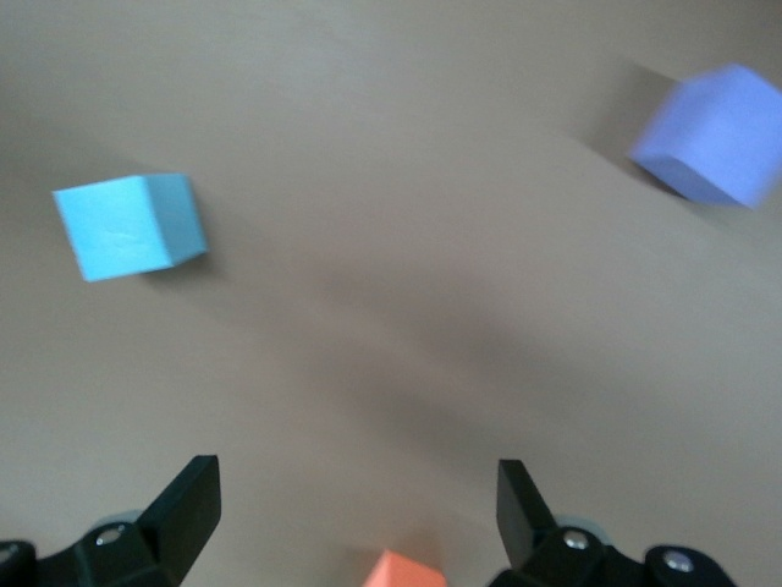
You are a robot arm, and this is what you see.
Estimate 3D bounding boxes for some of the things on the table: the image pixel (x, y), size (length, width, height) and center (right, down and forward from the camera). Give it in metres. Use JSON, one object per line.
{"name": "light blue cube", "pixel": [127, 225], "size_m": [0.067, 0.061, 0.059], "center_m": [-0.178, -0.049, 0.337]}

